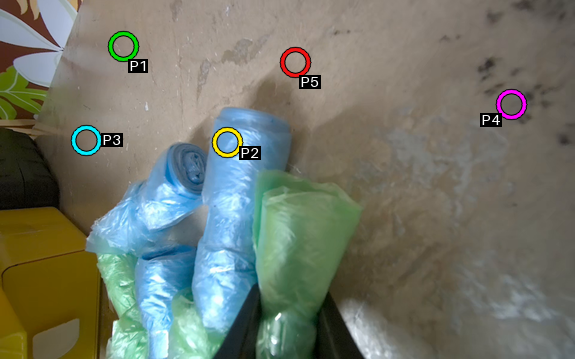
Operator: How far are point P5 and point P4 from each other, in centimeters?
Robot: 9.1
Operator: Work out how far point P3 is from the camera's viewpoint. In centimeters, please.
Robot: 28.4
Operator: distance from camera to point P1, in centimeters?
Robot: 22.0
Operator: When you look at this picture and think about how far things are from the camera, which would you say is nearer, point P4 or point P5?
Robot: point P4
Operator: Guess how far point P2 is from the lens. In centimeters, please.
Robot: 9.4
